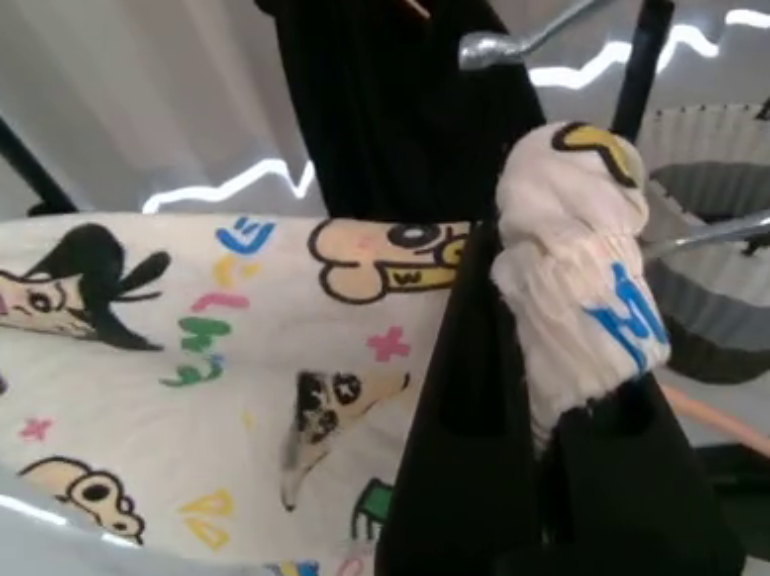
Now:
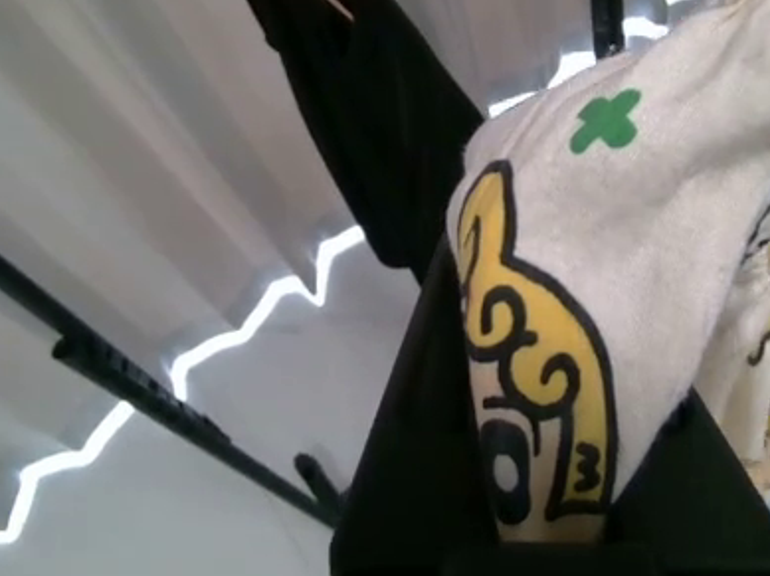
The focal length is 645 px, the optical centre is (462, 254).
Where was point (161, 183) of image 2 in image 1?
[183, 33]
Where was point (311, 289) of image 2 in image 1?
[295, 181]
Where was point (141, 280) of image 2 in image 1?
[138, 115]
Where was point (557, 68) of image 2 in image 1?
[606, 47]
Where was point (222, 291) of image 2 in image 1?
[211, 150]
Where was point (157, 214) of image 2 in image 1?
[171, 61]
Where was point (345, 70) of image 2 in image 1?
[361, 39]
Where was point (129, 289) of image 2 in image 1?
[125, 120]
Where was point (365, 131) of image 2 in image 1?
[365, 95]
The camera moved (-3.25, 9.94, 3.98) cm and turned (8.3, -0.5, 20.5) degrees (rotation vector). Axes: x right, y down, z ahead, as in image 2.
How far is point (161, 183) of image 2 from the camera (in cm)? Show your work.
Same point in image 1: (183, 33)
Lens distortion: small
Without the rotation = (183, 33) rotated by (-8.3, 0.5, -20.5) degrees = (155, 237)
Shift in y = 237 - 183 = 54 px
Pixels from centre = 237 - 254 = -17 px
Depth = (focal length * move down - pixels from centre * move ahead) / shift = (645 * 9.94 - (-17) * 3.98) / 54 = (6411.3 - (-67.66)) / 54 = 6478.96 / 54 = 120.0 cm
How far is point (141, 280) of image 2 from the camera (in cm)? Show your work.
Same point in image 1: (138, 115)
Lens distortion: small
Without the rotation = (138, 115) rotated by (-8.3, 0.5, -20.5) degrees = (136, 328)
Shift in y = 328 - 280 = 48 px
Pixels from centre = 328 - 254 = 74 px
Depth = (focal length * move down - pixels from centre * move ahead) / shift = (645 * 9.94 - 74 * 3.98) / 48 = (6411.3 - 294.52) / 48 = 6116.78 / 48 = 127.4 cm
